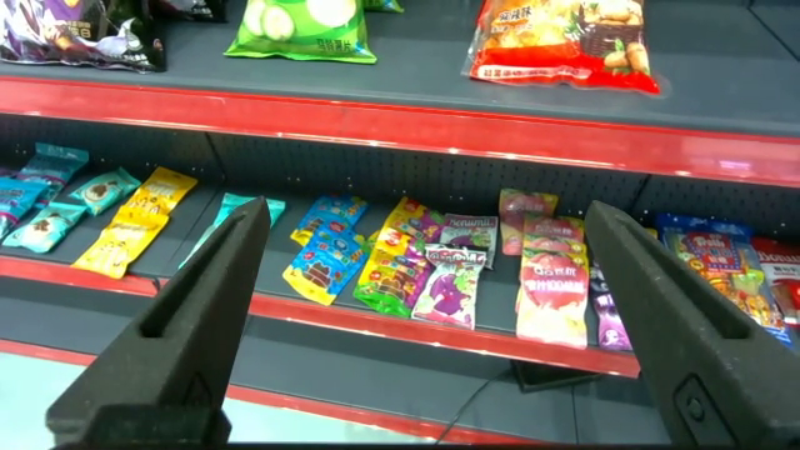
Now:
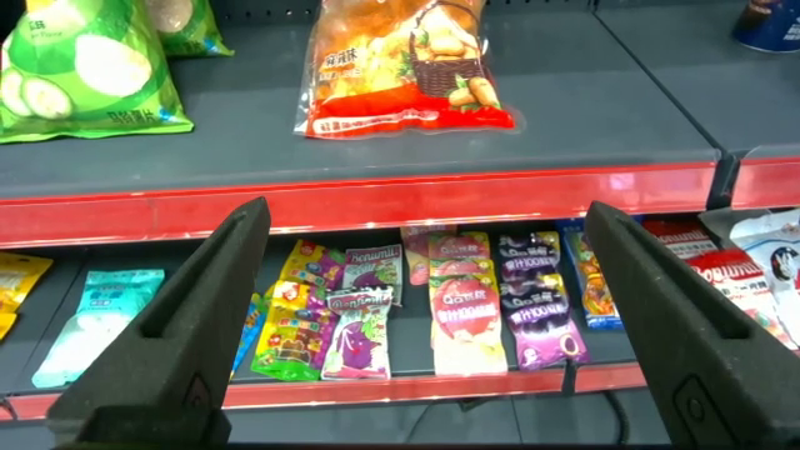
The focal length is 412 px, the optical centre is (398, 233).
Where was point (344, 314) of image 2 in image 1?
[440, 265]
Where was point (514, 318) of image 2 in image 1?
[600, 300]
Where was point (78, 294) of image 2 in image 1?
[215, 209]
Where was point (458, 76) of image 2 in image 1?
[618, 40]
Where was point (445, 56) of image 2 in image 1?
[610, 21]
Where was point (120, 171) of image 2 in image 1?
[323, 85]
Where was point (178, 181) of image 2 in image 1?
[368, 97]
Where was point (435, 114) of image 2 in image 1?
[588, 73]
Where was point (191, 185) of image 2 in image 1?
[379, 101]
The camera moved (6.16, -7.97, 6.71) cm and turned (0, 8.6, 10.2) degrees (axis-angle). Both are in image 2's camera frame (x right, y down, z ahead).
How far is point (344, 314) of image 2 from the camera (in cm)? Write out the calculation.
Same point in image 1: (440, 265)
Lens distortion: small
Corrected for the turn = (440, 265) rotated by (0, -8.6, -10.2) degrees = (383, 262)
Shift in y = 262 − 314 = -52 px
Pixels from centre = 262 − 233 = 29 px
Depth = (focal length × move down − pixels from centre × move ahead) / shift = (412 × (-7.97) − 29 × 6.71) / (-52) = (-3283.64 − 194.59) / (-52) = -3478.23 / (-52) = 66.9 cm
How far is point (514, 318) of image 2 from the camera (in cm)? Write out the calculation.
Same point in image 1: (600, 300)
Lens distortion: small
Corrected for the turn = (600, 300) rotated by (0, -8.6, -10.2) degrees = (536, 267)
Shift in y = 267 − 318 = -51 px
Pixels from centre = 267 − 233 = 34 px
Depth = (focal length × move down − pixels from centre × move ahead) / shift = (412 × (-7.97) − 34 × 6.71) / (-51) = (-3283.64 − 228.14) / (-51) = -3511.78 / (-51) = 68.9 cm
